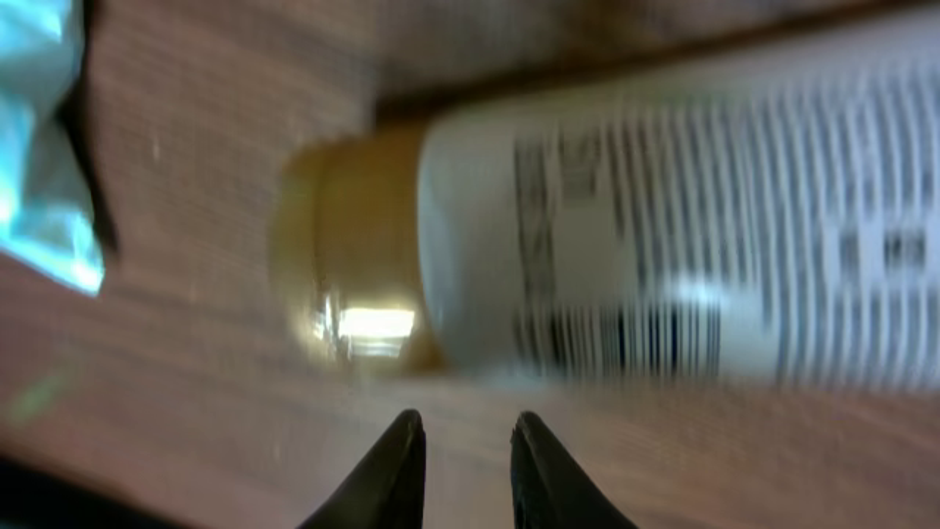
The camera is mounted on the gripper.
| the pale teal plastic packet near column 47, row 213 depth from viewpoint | 12 cm |
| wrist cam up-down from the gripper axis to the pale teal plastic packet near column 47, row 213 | up 3 cm |
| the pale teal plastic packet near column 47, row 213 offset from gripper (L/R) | left 11 cm |
